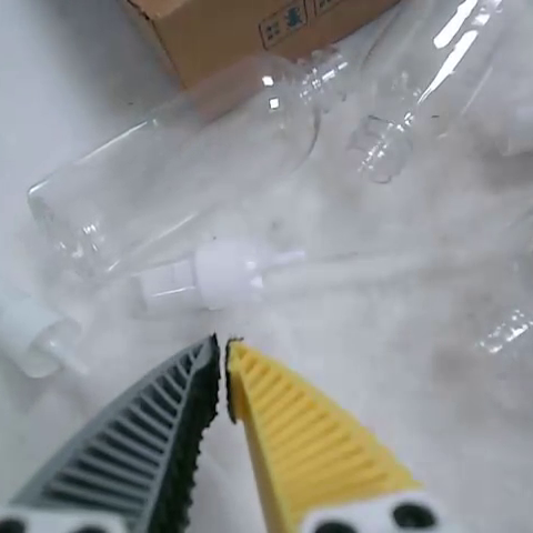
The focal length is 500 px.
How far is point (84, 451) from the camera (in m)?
0.09
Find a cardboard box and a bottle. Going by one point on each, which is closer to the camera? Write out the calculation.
Cardboard box: pixel (200, 38), depth ≈ 19.2 cm
Bottle: pixel (109, 208), depth ≈ 21.4 cm
Depths: 19.2 < 21.4
Answer: cardboard box
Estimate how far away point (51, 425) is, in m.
0.18
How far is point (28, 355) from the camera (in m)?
0.17
